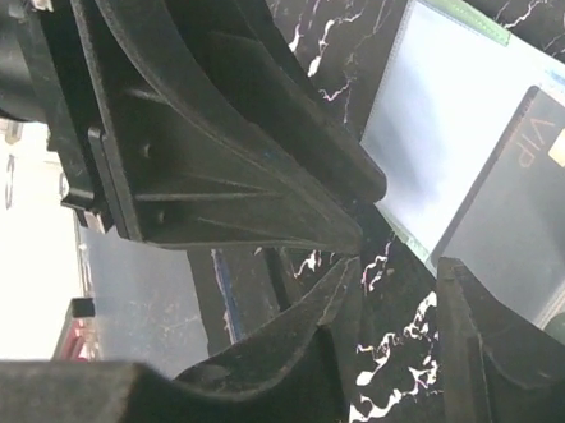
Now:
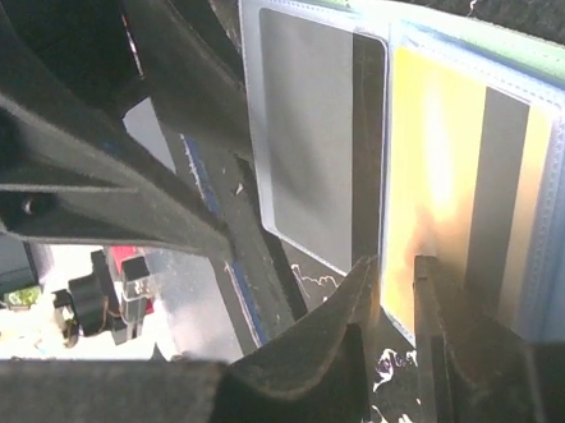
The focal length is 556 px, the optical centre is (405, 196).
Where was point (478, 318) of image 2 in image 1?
on the gripper
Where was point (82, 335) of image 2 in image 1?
out of view
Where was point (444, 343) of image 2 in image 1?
on the gripper
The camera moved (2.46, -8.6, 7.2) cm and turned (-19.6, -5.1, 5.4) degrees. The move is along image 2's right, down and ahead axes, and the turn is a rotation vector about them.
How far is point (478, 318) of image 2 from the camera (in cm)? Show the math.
In image 1: it moves with the camera, so can't triangulate
Depth ≈ 9.6 cm
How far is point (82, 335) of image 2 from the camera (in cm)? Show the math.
In image 1: out of view, so can't triangulate
Depth ≈ 100.0 cm
